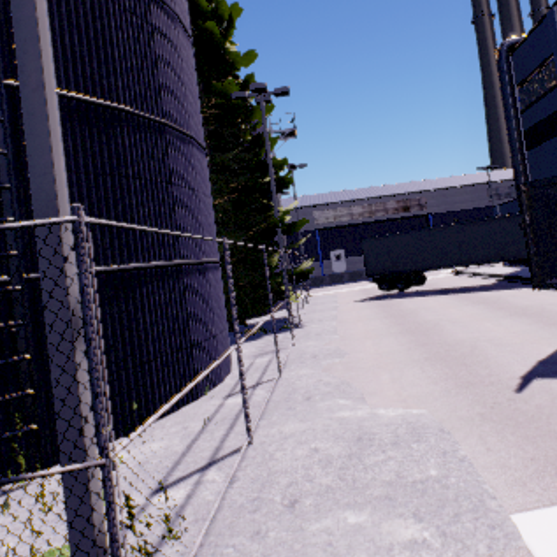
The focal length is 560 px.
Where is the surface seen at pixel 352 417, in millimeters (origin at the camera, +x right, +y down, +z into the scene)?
(1260, 2221, 9318)

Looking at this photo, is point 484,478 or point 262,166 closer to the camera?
point 484,478

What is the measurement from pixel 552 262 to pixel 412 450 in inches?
282

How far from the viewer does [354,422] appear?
29.5ft

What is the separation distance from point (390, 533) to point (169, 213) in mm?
8768

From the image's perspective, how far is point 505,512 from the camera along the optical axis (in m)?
5.46

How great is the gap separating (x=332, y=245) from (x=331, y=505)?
57493 millimetres

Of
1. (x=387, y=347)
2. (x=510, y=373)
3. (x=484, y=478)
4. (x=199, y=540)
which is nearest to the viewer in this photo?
(x=199, y=540)

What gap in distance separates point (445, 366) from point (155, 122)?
822cm

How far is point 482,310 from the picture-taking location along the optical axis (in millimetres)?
20368

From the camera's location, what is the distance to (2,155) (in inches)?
361

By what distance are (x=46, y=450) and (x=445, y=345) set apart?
939 centimetres

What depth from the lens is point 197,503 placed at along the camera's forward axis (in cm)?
705

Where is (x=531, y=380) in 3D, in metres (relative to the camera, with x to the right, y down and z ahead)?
(4.62, 1.85, 9.82)

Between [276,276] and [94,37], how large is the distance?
14712 mm

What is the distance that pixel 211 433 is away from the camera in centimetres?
995

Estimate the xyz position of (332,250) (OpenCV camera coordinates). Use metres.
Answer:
(6.42, -3.30, 63.03)

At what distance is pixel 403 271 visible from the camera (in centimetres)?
3274

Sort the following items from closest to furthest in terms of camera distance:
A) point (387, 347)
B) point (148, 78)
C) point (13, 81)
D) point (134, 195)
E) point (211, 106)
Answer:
point (13, 81)
point (134, 195)
point (148, 78)
point (387, 347)
point (211, 106)

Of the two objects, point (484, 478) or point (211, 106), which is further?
point (211, 106)

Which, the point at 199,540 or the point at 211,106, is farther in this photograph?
the point at 211,106

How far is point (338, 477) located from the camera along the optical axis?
22.8ft

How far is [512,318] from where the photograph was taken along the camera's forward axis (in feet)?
56.2
